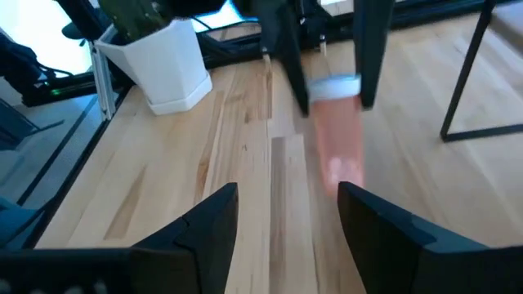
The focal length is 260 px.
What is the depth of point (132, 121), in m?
0.48
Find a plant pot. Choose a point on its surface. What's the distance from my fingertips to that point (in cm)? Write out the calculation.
Where the fingertips would meet: pixel (291, 191), depth ≈ 10.9 cm
Plant pot: pixel (160, 60), depth ≈ 39.0 cm
Forward = object depth - fingertip depth = 39.0 - 10.9 = 28.1 cm
Right of the fingertips ≈ -16.8 cm
Down from the fingertips ≈ -14.7 cm
Straight-line distance = sqrt(forward^2 + right^2 + down^2) = sqrt(28.1^2 + (-16.8)^2 + (-14.7)^2) = 35.9 cm
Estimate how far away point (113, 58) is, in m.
0.40
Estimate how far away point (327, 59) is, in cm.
46.8
